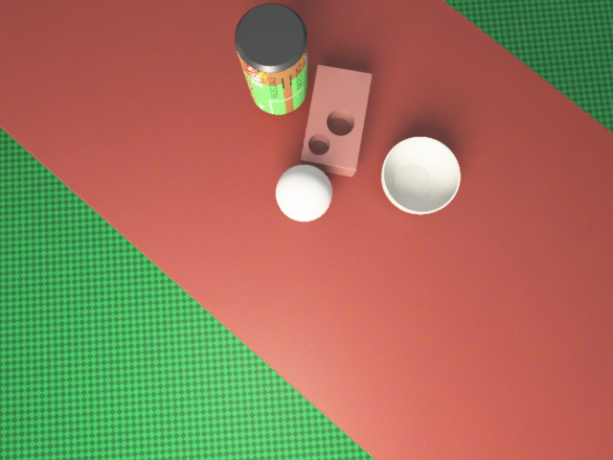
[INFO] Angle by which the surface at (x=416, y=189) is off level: 0°
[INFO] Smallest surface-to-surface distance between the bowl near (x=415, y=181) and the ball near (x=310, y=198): 6.1 cm
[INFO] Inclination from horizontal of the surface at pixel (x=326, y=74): 0°
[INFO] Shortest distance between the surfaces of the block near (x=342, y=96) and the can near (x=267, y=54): 1.0 cm
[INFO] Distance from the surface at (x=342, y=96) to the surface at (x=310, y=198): 13.9 cm
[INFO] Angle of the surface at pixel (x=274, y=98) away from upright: 0°
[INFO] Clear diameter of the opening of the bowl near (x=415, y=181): 8.9 cm
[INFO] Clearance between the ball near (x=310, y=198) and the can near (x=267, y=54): 7.9 cm
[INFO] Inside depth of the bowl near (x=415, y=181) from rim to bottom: 3.3 cm
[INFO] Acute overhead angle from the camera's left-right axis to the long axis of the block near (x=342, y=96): 80°
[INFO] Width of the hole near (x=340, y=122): 3.4 cm
